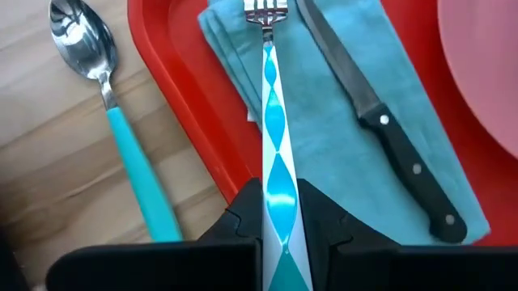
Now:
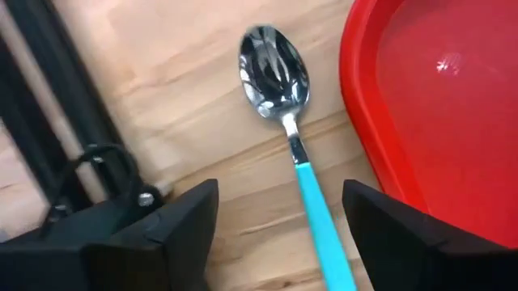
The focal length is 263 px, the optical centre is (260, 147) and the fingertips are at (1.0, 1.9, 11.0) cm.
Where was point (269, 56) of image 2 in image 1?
[79, 23]
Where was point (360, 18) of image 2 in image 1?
out of view
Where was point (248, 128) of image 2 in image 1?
[69, 89]
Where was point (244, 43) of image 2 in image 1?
[53, 7]
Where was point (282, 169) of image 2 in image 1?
[100, 124]
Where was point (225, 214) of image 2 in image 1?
[47, 180]
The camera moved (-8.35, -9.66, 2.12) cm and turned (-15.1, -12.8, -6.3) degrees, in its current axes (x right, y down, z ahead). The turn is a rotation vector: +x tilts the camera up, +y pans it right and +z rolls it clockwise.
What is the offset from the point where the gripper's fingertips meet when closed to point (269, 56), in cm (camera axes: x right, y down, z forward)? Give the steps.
Match in image 1: (79, 23)
Lens distortion: small
Corrected for the turn = (79, 23) rotated by (15.1, 12.8, 6.3) degrees = (151, -71)
Parallax in y = -71 - 56 = -127 px
Pixels from centre = -71 - 147 = -218 px
Depth = (focal length × move down - pixels from centre × move ahead) / parallax = (263 × (-9.66) - (-218) × 2.12) / (-127) = (-2540.58 - (-462.16)) / (-127) = -2078.42 / (-127) = 16.4 cm
Right of the camera = (x - centre x) × depth / focal length = (269 - 260) × 16.4 / 263 = 0.6 cm
Down from the camera = (y - centre y) × depth / focal length = (56 - 147) × 16.4 / 263 = -5.7 cm
Offset = (right, down, depth) - fingertips = (0.6, -5.7, 16.4) - (1.0, 1.9, 11.0) = (-0.4, -7.6, 5.4) cm
Between the fingers? no
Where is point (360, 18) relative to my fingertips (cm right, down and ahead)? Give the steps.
Match in image 1: out of view, so can't triangulate
Estimated depth ≈ 13.3 cm
Right of the camera = (x - centre x) × depth / focal length = (360 - 260) × 13.3 / 263 = 5.1 cm
Down from the camera = (y - centre y) × depth / focal length = (18 - 147) × 13.3 / 263 = -6.5 cm
Offset = (right, down, depth) - fingertips = (5.1, -6.5, 13.3) - (1.0, 1.9, 11.0) = (4.1, -8.4, 2.3) cm
Between the fingers? no
